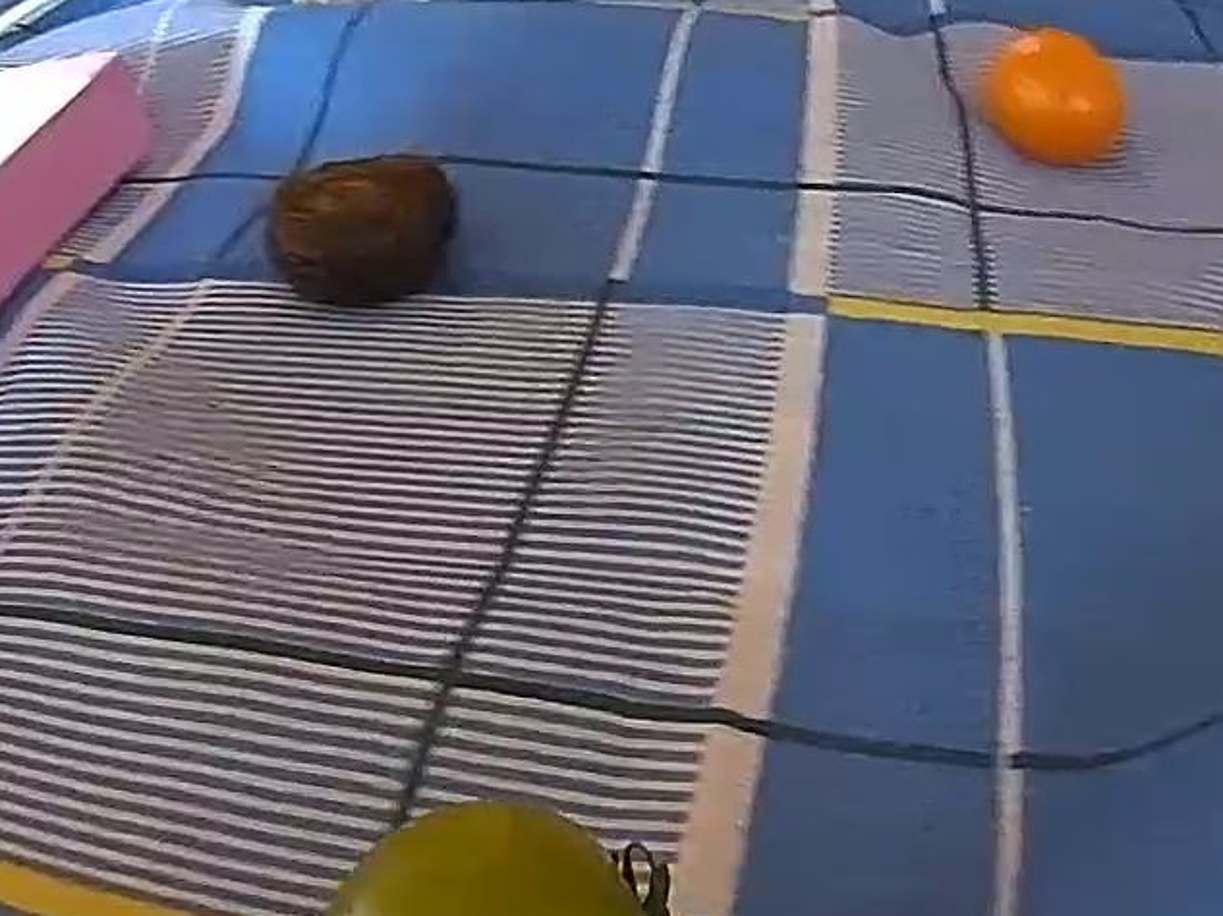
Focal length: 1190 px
Is the dark round fruit near (364, 232) narrow enough to go between the gripper's fingers at their full opening of 0.09 m?
Options: Yes | No
-> Yes
Which horizontal direction in the frame leads the small orange fruit near (1050, 93) to the dark round fruit near (364, 232)?
Options: left | right
-> left
Compared to the dark round fruit near (364, 232), is the small orange fruit near (1050, 93) down or up on screen?
Options: down | up
-> up
